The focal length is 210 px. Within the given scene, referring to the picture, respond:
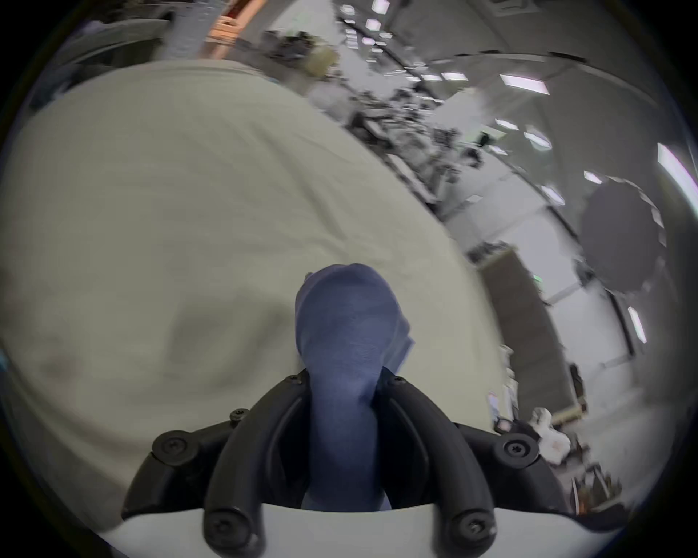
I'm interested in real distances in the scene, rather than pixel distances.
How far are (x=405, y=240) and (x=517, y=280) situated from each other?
1.193 metres

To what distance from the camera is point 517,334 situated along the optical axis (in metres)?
0.965

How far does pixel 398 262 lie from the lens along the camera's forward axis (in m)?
0.404

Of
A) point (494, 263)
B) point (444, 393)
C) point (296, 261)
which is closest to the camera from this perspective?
point (296, 261)

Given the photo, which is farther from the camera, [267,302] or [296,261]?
[296,261]

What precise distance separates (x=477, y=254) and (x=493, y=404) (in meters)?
2.839

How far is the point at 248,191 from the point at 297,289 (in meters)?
0.149

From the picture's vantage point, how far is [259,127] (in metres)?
0.332

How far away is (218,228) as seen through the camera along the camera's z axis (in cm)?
18.6

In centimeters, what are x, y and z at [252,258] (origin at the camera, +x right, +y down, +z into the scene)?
(-10.1, -2.3, 19.9)

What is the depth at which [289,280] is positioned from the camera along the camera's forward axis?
0.218 metres

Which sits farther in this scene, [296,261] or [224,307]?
[296,261]

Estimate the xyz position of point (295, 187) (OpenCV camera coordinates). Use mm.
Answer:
(-87, -147, 303)

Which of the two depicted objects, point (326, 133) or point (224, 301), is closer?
point (224, 301)

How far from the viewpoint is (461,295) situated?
2.039 feet

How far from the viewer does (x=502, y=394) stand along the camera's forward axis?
0.537 metres

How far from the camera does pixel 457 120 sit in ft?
13.305

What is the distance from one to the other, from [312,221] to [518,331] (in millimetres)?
1349

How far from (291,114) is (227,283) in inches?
24.03

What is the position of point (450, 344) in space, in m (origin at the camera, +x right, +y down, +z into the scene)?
(0.217, 0.138, 0.395)

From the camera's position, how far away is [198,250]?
0.162 meters

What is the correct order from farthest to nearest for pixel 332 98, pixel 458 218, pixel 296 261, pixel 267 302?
1. pixel 332 98
2. pixel 458 218
3. pixel 296 261
4. pixel 267 302

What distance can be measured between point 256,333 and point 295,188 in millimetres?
235
